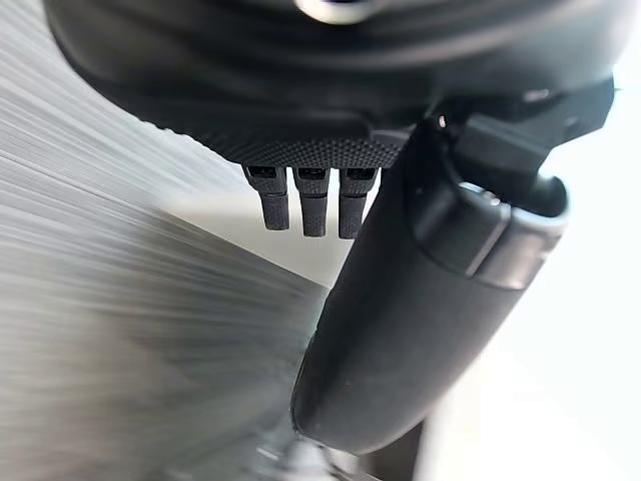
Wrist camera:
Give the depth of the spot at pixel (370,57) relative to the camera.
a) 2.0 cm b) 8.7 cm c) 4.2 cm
c
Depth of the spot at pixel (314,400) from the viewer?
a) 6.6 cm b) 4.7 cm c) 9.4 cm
a
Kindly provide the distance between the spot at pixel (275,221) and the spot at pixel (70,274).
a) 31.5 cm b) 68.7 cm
b
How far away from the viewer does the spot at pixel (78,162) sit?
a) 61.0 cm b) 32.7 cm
a
